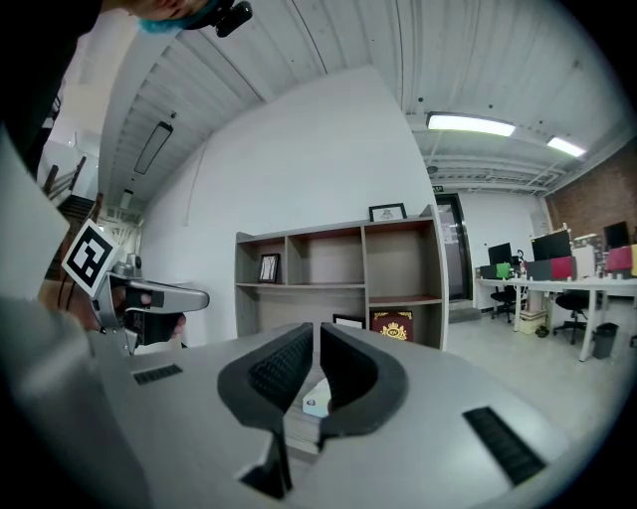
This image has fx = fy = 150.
farther from viewpoint the point at (332, 130) vs the point at (410, 189) = the point at (332, 130)
shallower of the point at (185, 279) and the point at (384, 171) = the point at (384, 171)
dist the point at (375, 303) to the point at (185, 279) = 61.4 inches
nearer the camera, the point at (204, 130) or the point at (451, 310) = the point at (204, 130)
distance from the point at (384, 171) to the point at (410, 189) = 5.9 inches
depth to the point at (375, 303) = 18.4 inches
the point at (204, 130) ↔ the point at (451, 310) distance = 197.9 inches
